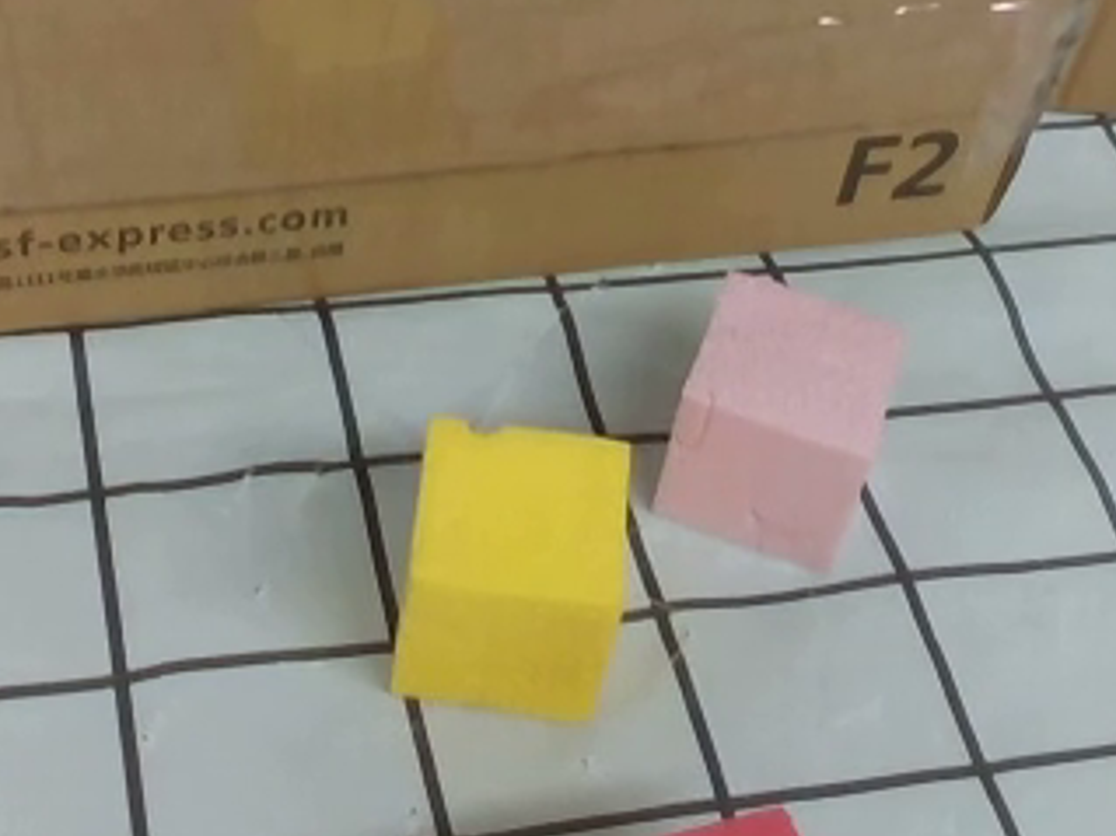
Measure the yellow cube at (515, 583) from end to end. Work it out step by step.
Real span ≈ 5.0 cm
Opposite edges: (497, 707), (539, 431)
Span in the image = sqrt((539 - 497)^2 + (707 - 431)^2) = 279 px
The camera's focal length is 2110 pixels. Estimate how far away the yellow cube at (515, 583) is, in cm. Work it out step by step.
Distance = focal length * real span / span in the image = 2110 * 5.0 / 279 = 37.8 cm
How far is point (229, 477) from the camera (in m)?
0.411
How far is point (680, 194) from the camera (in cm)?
44.7
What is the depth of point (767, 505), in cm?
40.8
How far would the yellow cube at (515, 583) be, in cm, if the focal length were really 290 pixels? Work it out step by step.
Distance = focal length * real span / span in the image = 290 * 5.0 / 279 = 5.2 cm
